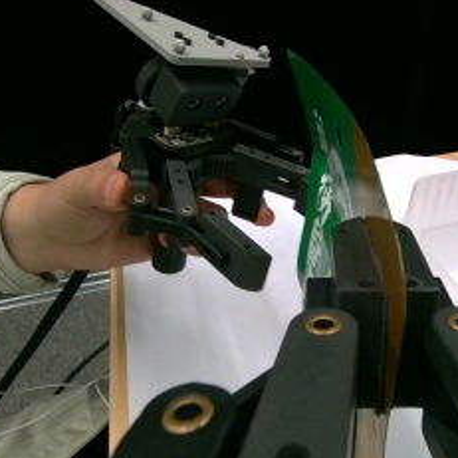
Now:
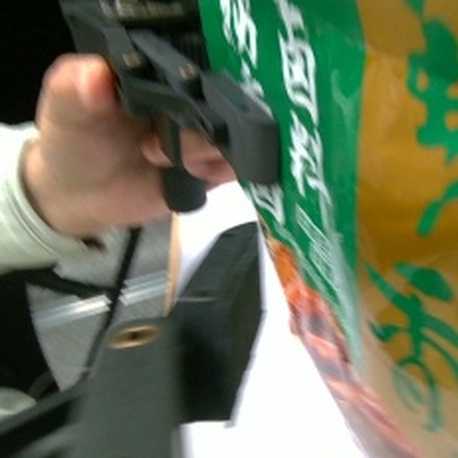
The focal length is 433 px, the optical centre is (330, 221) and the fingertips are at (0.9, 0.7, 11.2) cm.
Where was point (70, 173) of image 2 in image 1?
[59, 231]
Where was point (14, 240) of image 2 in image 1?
out of view
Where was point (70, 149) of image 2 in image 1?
[70, 218]
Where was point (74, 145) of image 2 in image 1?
[75, 216]
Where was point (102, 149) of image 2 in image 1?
[99, 223]
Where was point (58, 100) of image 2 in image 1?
[78, 189]
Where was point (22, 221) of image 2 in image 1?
out of view
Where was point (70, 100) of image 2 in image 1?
[90, 194]
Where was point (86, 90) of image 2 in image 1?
[109, 195]
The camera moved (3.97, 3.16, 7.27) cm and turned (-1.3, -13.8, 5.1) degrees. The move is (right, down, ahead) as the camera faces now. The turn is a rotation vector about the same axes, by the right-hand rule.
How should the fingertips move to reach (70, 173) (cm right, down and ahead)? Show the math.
Same point in image 1: (59, 231)
Lens distortion: small
With the camera's turn undone = (59, 231) rotated by (1.3, 13.8, -5.1) degrees = (189, 238)
Shift in x = 189 - 70 = 119 px
Pixels from centre = 189 - 330 = -141 px
Depth = (focal length · move right - pixels from centre · move ahead) / shift = (433 · 3.97 - (-141) · 7.27) / 119 = (1719.01 - (-1025.07)) / 119 = 2744.08 / 119 = 23.1 cm
Right of the camera = (x - centre x) · depth / focal length = (70 - 330) · 23.1 / 433 = -13.9 cm
Down from the camera = (y - centre y) · depth / focal length = (173 - 221) · 23.1 / 433 = -2.6 cm
Offset = (right, down, depth) - fingertips = (-13.9, -2.6, 23.1) - (0.9, 0.7, 11.2) = (-14.8, -3.3, 11.9) cm
If I closed now, would that point be between the fingertips? no
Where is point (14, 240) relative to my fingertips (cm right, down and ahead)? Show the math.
Same point in image 1: out of view, so can't triangulate
Estimated depth ≈ 27.4 cm
Right of the camera ≈ -20.2 cm
Down from the camera ≈ 1.2 cm
Offset = (right, down, depth) - fingertips = (-20.2, 1.2, 27.4) - (0.9, 0.7, 11.2) = (-21.1, 0.5, 16.2) cm
If I closed now, would that point be between the fingertips? no
